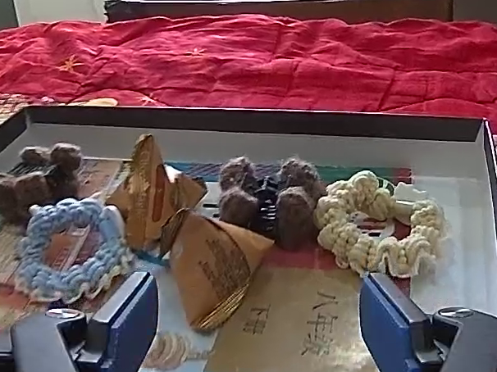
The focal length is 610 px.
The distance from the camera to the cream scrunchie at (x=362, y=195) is 310 mm.
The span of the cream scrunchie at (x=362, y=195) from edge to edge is 64 mm.
